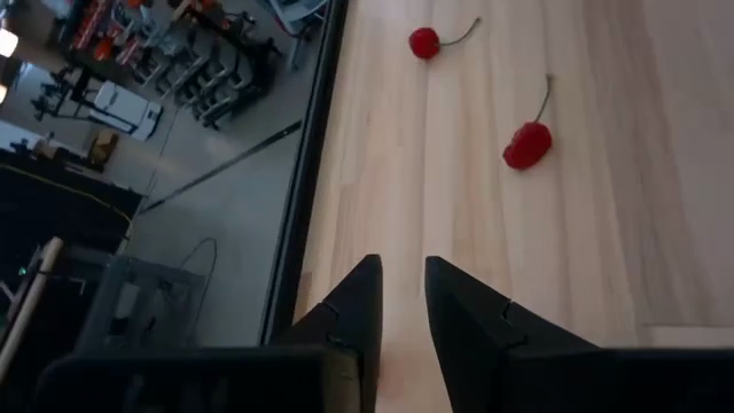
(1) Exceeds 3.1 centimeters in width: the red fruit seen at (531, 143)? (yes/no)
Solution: no
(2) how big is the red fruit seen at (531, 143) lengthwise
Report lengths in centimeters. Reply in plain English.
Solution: The true length of the red fruit seen at (531, 143), not its pixel size, is 2.9 centimeters.
